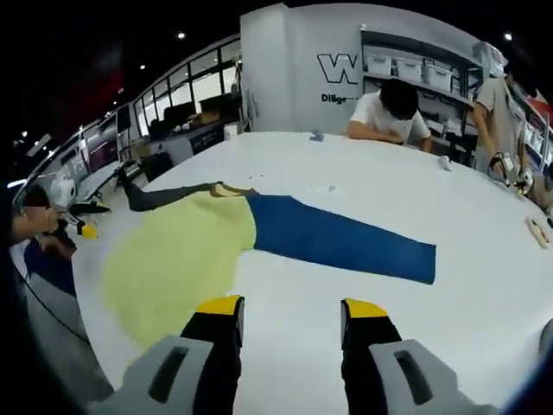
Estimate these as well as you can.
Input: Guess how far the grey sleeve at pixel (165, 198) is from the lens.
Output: 18.3in
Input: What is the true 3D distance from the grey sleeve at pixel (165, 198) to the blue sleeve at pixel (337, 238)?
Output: 19.3in
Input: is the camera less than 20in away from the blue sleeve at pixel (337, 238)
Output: yep
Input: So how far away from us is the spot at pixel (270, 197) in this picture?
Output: 14.7in
